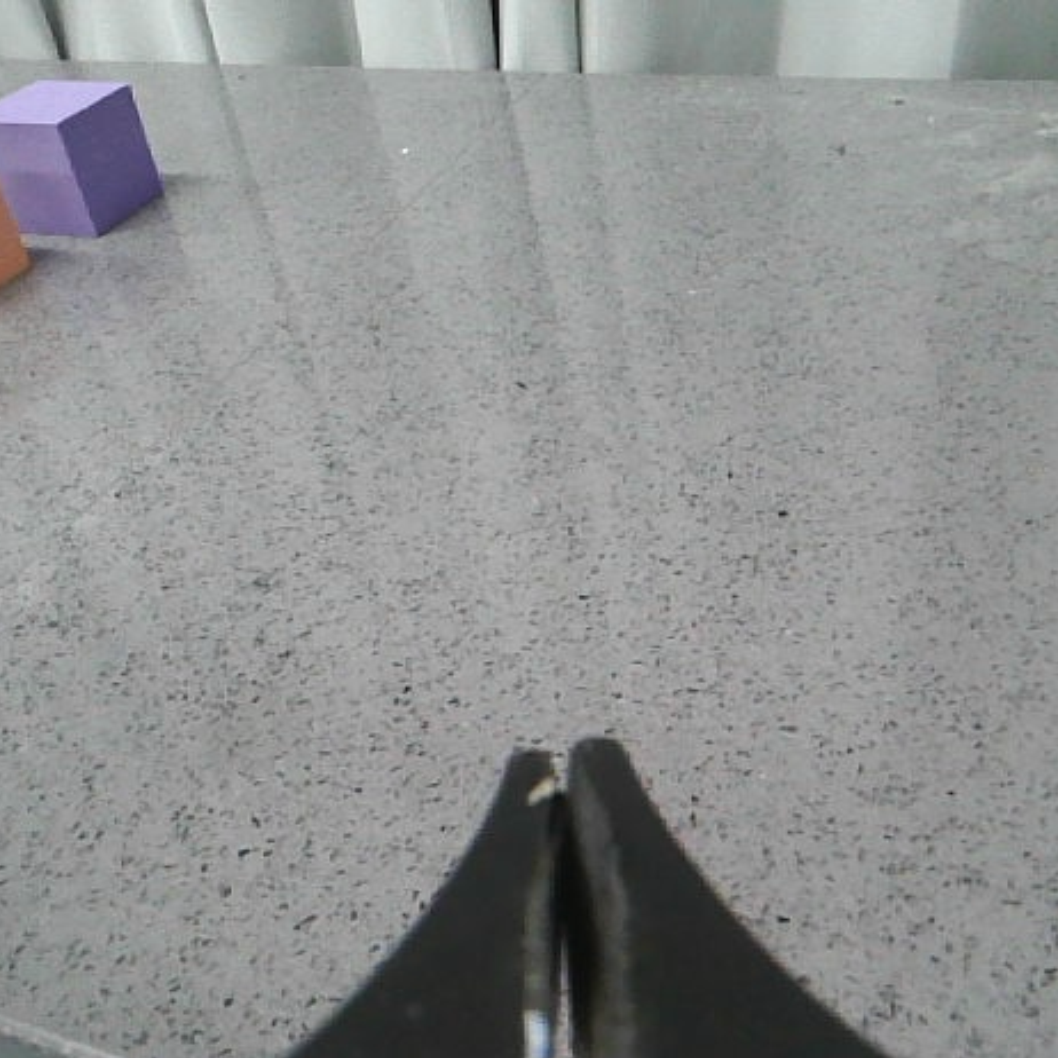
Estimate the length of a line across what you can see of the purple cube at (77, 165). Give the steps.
True size ≈ 8.6 cm
Edge pixels: (35, 82), (108, 227)
Size in pixels = sqrt((108 - 35)^2 + (227 - 82)^2) = 162 px
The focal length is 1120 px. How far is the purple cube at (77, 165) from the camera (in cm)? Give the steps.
Distance = focal length * true size / size in pixels = 1120 * 8.6 / 162 = 59.5 cm
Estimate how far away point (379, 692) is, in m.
0.320
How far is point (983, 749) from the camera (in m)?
0.286
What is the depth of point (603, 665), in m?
0.320
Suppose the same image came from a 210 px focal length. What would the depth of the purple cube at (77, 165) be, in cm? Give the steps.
Distance = focal length * true size / size in pixels = 210 * 8.6 / 162 = 11.1 cm
